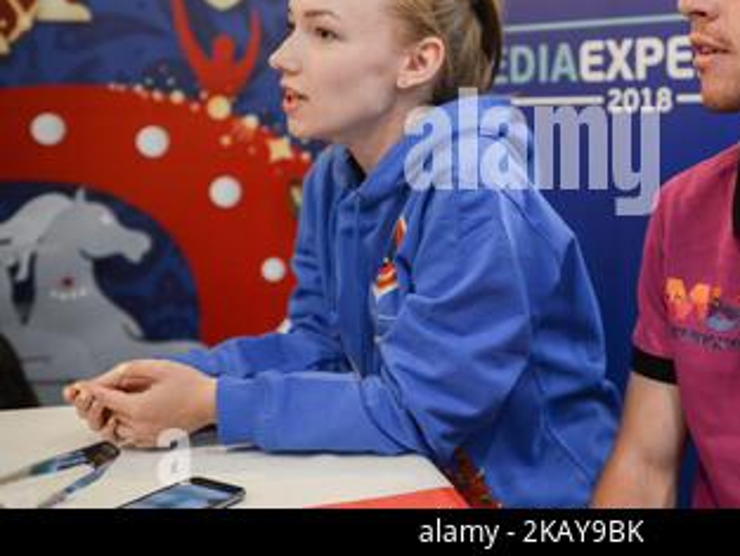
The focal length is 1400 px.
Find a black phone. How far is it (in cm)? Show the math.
Location: (190, 495)
Edges: (119, 507), (242, 490)
Span in pixels = sqrt((242 - 119)^2 + (507 - 490)^2) = 124 px
Real span: about 11.3 cm
Depth = focal length * real span / span in pixels = 1400 * 11.3 / 124 = 127.6 cm
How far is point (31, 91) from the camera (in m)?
1.966
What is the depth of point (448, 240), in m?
1.482
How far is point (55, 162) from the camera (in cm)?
200.4
